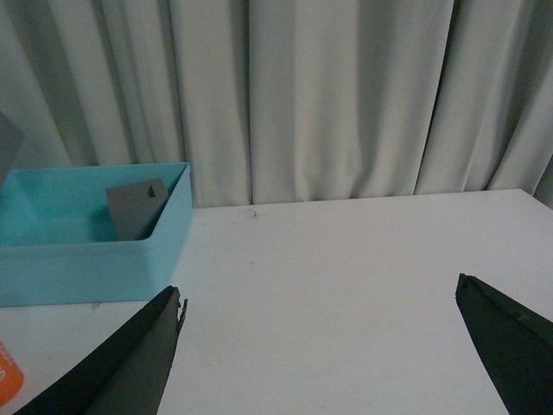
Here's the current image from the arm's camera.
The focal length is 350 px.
> Let me know the depth of the spot at (x=125, y=19). Measure in cm.
48.4 cm
> Let me know the depth of the slotted cube at pixel (x=137, y=208). Measure in cm.
50.8 cm
> Let me know the depth of the spot at (x=537, y=186). Measure in cm.
69.9 cm
> Let me know the depth of the spot at (x=361, y=162). Measure in cm.
65.1 cm
> Let me know the depth of the spot at (x=387, y=379). Measure in cm.
35.8 cm
> Let me know the depth of the spot at (x=362, y=135). Measure in cm.
62.1 cm
